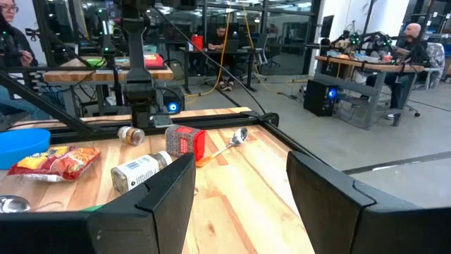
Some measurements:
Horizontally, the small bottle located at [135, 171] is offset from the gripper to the left.
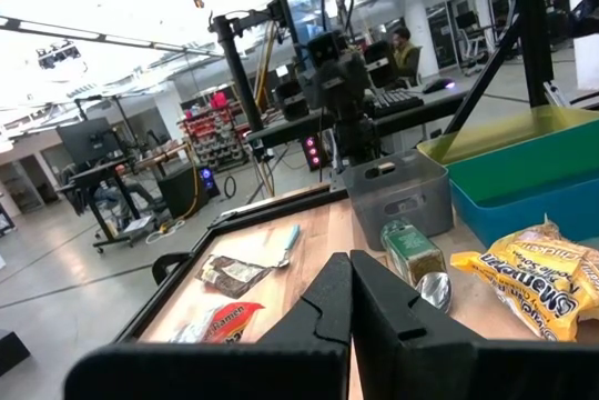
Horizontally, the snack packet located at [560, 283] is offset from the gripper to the right.
